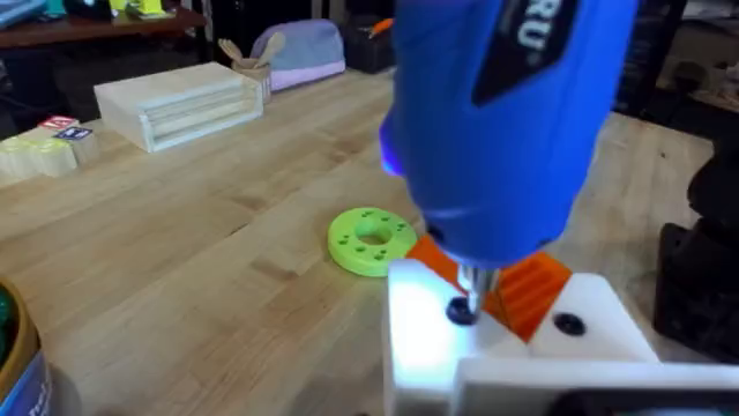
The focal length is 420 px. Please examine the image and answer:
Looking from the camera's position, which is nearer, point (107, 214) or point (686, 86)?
point (107, 214)

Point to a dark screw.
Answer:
(463, 311)

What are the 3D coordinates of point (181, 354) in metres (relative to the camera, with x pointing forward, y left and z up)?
(0.317, 0.139, -0.107)

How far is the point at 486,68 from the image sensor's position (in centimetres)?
9.6

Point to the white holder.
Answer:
[577, 335]

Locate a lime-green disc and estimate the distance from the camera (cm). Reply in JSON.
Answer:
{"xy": [372, 240], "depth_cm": 43.7}

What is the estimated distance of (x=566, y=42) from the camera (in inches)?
3.64

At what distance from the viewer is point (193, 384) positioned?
0.980ft

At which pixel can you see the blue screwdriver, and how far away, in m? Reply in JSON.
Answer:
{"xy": [507, 127], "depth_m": 0.101}

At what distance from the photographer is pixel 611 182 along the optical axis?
614 millimetres

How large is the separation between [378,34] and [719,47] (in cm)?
158.5

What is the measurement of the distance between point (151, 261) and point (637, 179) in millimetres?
658

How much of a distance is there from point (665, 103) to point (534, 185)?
1.98 m

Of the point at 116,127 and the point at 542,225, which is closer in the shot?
the point at 542,225

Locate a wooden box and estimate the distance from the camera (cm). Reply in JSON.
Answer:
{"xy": [185, 104], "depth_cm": 56.9}

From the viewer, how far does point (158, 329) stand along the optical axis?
33.2 cm

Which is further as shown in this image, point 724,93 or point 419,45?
point 724,93

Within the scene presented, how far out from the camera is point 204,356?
1.041 ft

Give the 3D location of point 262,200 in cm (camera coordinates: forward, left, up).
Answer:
(48.4, 11.9, 1.4)

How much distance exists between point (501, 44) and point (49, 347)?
0.37 m

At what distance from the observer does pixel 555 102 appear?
0.321 ft

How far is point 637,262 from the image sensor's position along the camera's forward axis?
1.541 ft
